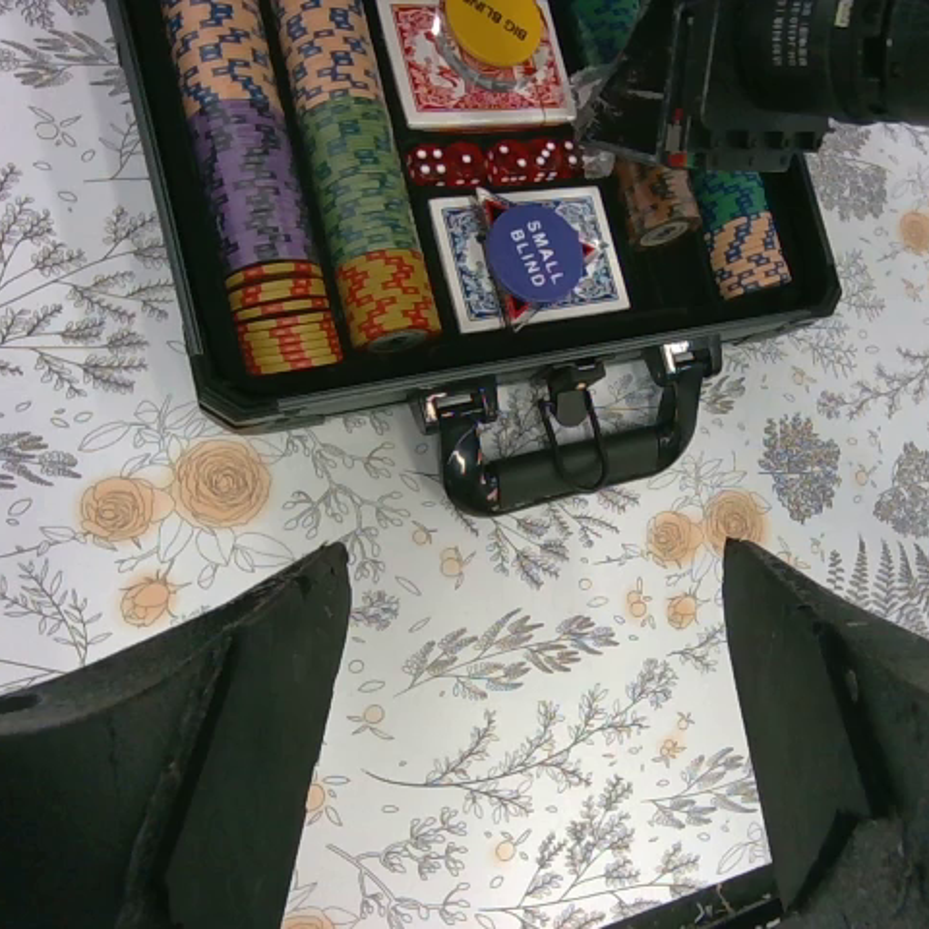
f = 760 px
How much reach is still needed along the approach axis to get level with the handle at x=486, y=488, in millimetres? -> Looks like 134 mm.
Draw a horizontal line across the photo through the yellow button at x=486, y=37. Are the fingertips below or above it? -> In the photo, the fingertips are below the yellow button at x=486, y=37.
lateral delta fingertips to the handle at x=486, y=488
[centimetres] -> About 2.3 cm left, I think.
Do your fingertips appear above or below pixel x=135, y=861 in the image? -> In the image, the fingertips are above pixel x=135, y=861.
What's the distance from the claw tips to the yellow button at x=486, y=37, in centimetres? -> roughly 30.5 cm
